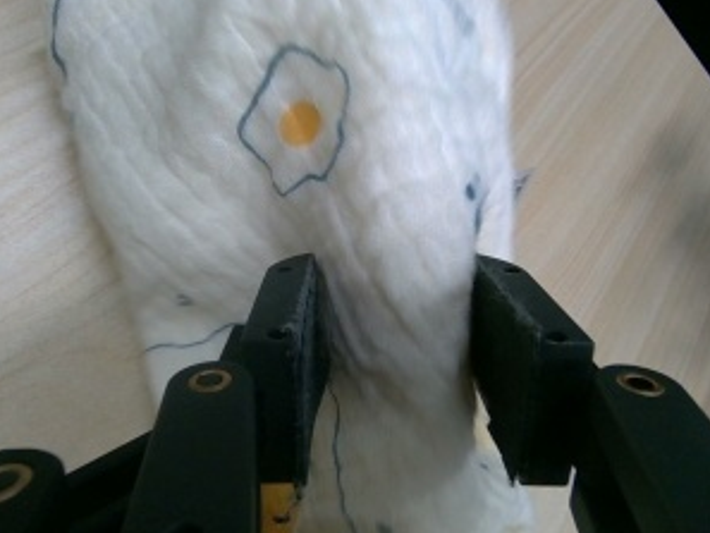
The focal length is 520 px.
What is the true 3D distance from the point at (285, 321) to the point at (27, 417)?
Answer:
3.0 inches
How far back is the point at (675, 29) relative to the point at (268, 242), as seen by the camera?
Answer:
7.6 inches
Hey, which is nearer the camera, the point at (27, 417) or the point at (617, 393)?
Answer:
The point at (617, 393)
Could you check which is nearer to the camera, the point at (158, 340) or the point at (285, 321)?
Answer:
The point at (285, 321)
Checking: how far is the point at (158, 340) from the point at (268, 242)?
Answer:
1.3 inches
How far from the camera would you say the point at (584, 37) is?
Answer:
10.0 inches
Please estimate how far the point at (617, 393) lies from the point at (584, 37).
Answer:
9.5 inches
